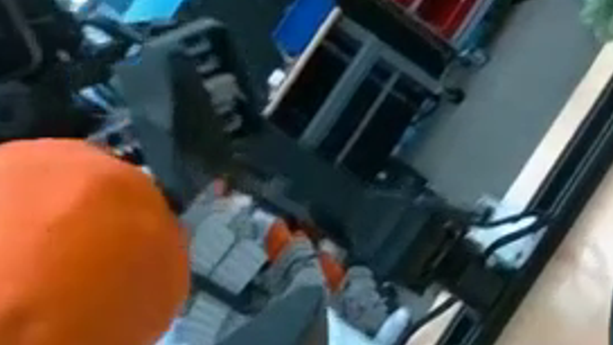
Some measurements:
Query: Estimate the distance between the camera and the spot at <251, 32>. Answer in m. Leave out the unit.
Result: 4.48
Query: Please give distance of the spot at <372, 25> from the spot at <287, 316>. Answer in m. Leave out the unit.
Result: 4.30
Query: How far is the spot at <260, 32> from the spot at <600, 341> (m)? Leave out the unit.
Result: 4.08
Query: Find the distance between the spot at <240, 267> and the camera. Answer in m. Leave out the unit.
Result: 2.68
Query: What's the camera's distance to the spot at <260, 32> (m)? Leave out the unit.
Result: 4.47
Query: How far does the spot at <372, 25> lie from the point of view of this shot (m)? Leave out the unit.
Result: 4.28
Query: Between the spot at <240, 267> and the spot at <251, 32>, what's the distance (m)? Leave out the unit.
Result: 2.15
